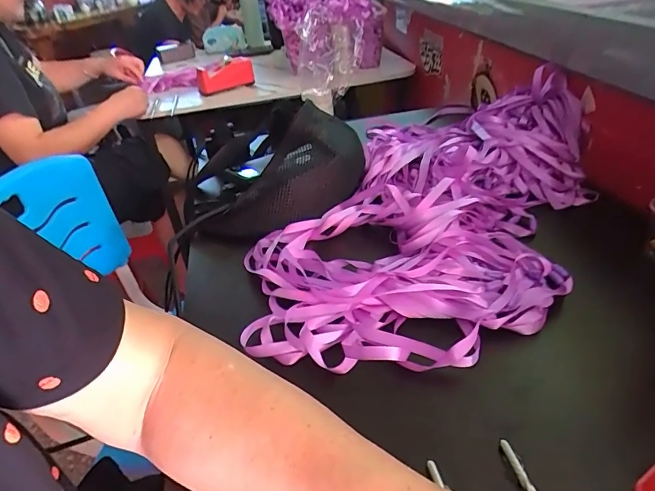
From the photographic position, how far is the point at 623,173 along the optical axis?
1.788 ft

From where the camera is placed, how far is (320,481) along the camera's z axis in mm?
226

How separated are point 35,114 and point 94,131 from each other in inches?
8.30

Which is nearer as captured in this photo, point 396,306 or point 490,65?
point 396,306

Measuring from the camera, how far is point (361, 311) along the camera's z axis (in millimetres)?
403

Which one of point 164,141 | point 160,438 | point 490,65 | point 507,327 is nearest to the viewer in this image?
point 160,438

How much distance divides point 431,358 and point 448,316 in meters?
0.051

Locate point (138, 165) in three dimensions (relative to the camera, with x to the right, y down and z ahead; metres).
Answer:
(-0.542, -0.229, 1.288)

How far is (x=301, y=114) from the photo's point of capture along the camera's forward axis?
63.5cm

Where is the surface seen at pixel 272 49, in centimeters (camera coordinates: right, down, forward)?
(-23.7, -84.2, 192.6)

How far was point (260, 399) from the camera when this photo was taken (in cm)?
26.0

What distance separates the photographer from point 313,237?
1.709 feet

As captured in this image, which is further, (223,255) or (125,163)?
(125,163)

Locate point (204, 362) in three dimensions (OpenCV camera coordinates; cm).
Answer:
(-7.7, 7.3, 27.9)

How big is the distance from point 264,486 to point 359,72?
52.43 inches

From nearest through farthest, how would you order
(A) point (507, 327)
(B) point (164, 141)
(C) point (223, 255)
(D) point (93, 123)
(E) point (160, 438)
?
(E) point (160, 438)
(A) point (507, 327)
(C) point (223, 255)
(D) point (93, 123)
(B) point (164, 141)

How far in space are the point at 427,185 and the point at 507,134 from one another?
14.3 cm

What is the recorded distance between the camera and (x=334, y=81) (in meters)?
0.787

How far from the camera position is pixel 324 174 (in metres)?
0.539

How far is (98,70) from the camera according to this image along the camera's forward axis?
1.391 metres

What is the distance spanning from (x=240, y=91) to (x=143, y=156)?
336 mm

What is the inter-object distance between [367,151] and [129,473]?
483 mm

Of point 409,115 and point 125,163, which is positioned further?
point 125,163
